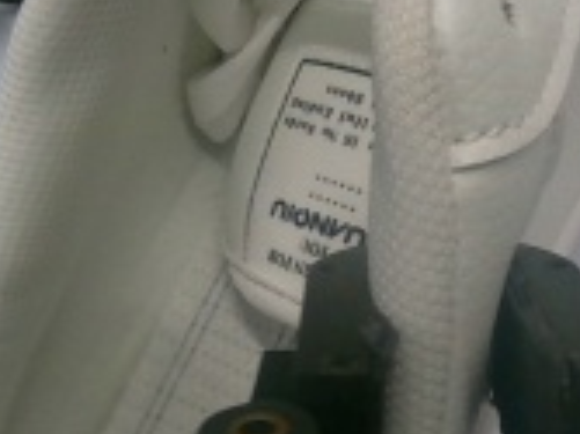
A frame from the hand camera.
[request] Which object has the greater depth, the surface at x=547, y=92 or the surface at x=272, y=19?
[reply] the surface at x=272, y=19
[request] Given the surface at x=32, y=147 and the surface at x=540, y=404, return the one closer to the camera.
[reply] the surface at x=540, y=404
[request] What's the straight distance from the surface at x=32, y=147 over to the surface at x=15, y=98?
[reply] approximately 0.008m
